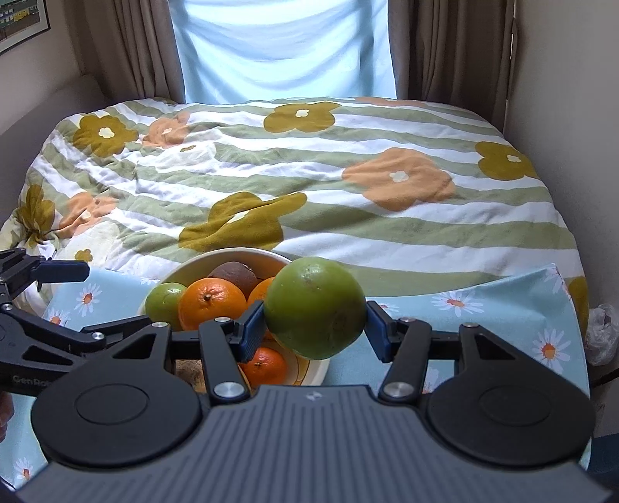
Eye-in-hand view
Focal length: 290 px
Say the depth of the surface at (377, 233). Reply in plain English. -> Along the camera's viewing axis, the surface at (377, 233) is 57.7 centimeters out.
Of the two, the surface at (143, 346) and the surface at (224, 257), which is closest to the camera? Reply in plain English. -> Measured from the camera, the closer of the surface at (143, 346) and the surface at (224, 257) is the surface at (143, 346).
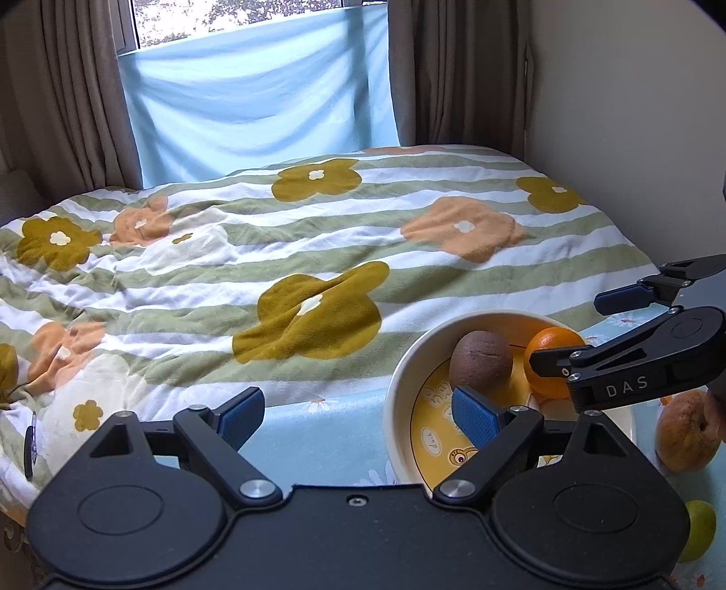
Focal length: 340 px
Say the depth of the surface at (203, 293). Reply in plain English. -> Along the camera's viewing axis, the surface at (203, 293) is 65.0 centimeters out.
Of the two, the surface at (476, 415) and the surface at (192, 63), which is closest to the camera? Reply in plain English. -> Measured from the camera, the closer of the surface at (476, 415) and the surface at (192, 63) is the surface at (476, 415).
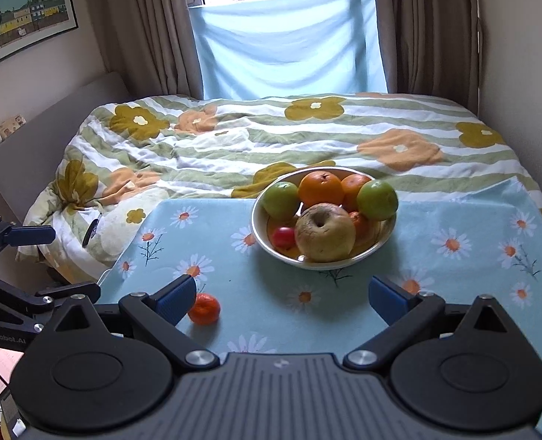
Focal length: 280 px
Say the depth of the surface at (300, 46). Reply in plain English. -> Along the camera's viewing axis, the surface at (300, 46) is 133.2 centimeters out.
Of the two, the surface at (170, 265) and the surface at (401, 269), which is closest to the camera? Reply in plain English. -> Measured from the camera, the closer of the surface at (170, 265) and the surface at (401, 269) is the surface at (401, 269).
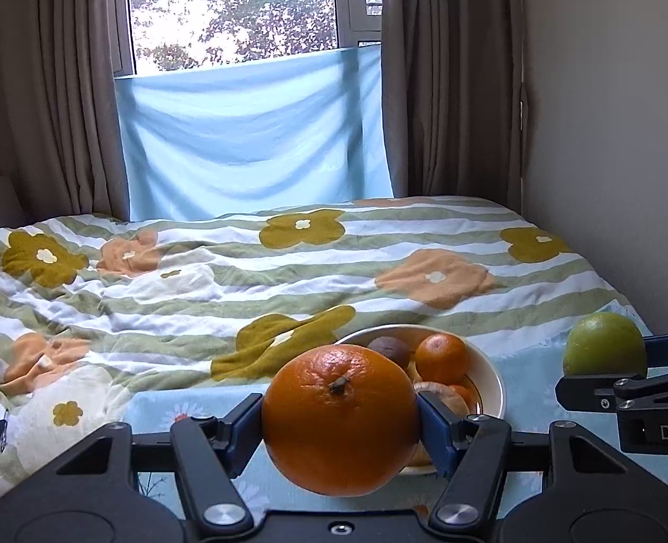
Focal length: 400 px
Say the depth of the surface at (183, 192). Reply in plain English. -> Along the camera's viewing axis, the surface at (183, 192) is 156.6 centimeters out.
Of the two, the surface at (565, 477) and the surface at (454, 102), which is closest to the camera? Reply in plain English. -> Measured from the camera, the closer of the surface at (565, 477) and the surface at (454, 102) is the surface at (565, 477).
